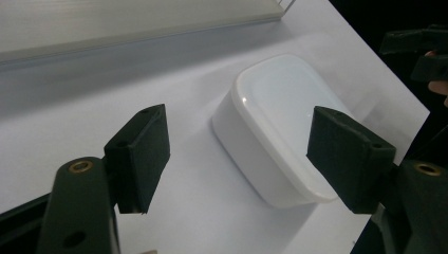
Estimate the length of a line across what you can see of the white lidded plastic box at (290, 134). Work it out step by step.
Actual span ≈ 12.0 cm
Endpoints: (242, 173), (337, 97)
Span in pixels = √((337 − 242)² + (173 − 97)²) = 122 px
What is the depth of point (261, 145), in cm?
17.6
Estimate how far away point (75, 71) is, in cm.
19.1
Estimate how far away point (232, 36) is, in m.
0.308
